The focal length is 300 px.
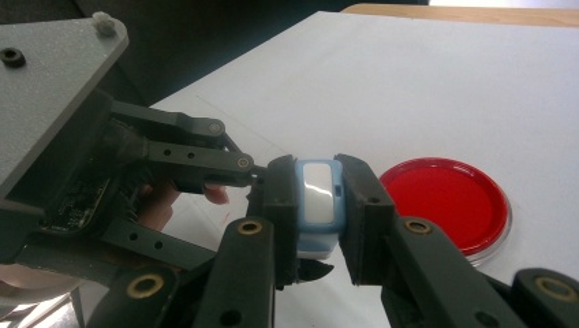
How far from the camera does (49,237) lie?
0.103 metres

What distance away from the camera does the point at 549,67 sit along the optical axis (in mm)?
265

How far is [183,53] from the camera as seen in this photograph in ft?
3.265

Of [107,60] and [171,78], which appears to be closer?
[107,60]

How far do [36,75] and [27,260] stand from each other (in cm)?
6.5

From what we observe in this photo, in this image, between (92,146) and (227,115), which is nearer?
(92,146)

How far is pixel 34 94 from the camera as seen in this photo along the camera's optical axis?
7.2cm

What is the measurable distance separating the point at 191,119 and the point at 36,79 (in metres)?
0.067

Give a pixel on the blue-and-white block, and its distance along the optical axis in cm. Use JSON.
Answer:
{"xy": [317, 193], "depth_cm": 8.8}

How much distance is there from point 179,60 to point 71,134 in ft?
3.323

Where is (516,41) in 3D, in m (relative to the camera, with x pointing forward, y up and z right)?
(0.309, 0.128, 0.239)

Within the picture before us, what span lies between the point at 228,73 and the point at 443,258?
0.440 metres

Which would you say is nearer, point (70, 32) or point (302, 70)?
point (70, 32)

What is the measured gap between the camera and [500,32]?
332mm

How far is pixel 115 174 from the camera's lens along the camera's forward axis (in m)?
0.117

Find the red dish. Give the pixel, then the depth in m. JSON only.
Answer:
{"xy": [443, 201], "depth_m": 0.183}

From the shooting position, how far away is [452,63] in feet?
1.023

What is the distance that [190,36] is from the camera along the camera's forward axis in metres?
0.972

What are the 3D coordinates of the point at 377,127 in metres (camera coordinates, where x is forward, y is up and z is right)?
(0.270, 0.033, 0.081)
